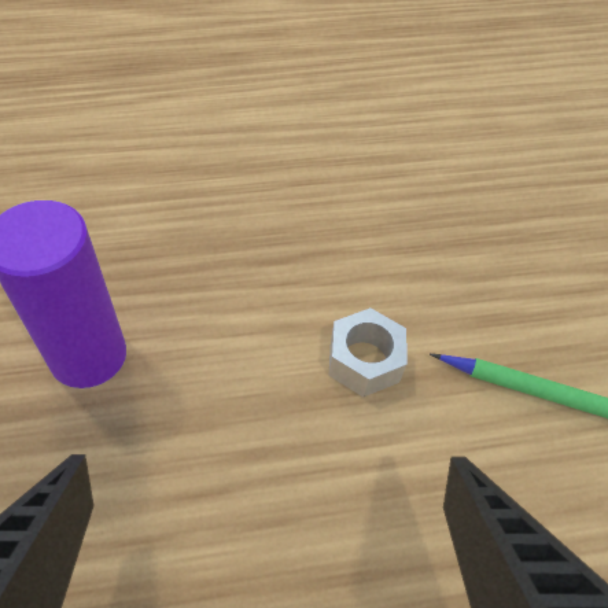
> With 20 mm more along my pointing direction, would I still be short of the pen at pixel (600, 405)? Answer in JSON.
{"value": true}
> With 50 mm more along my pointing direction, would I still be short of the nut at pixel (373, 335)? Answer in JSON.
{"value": true}
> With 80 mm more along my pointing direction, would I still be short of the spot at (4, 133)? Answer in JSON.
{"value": true}
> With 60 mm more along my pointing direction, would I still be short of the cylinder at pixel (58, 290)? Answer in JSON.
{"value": false}
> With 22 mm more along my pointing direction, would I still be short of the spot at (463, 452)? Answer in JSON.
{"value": true}
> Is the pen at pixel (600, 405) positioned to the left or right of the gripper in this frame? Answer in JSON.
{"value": "right"}
